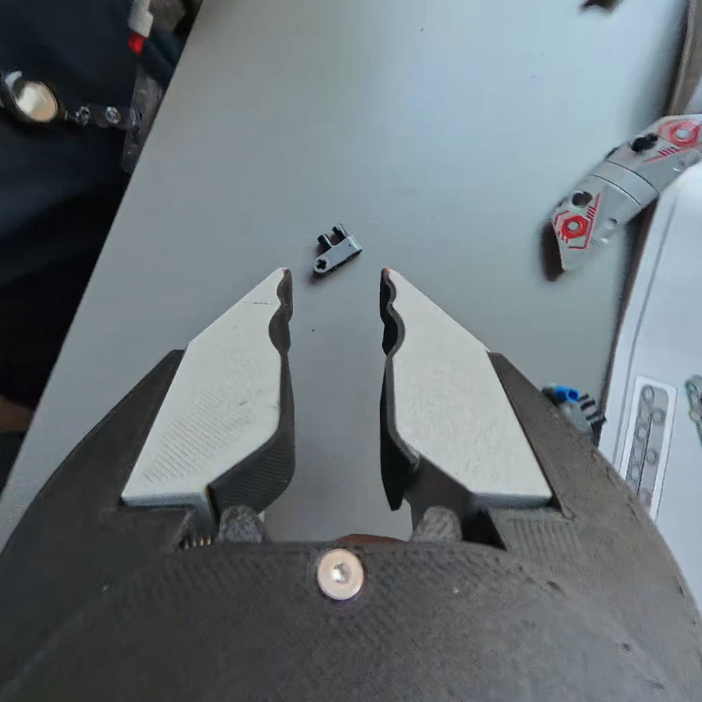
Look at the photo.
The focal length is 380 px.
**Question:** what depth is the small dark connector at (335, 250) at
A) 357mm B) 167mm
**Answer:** B)

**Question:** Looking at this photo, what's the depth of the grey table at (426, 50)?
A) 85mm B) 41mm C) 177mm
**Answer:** C)

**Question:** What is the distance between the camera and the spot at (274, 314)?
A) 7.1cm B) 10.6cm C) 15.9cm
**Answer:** B)

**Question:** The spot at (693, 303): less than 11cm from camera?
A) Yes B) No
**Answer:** B)

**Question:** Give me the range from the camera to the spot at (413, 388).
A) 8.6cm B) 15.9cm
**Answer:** A)

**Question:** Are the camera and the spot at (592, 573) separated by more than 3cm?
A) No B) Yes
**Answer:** B)

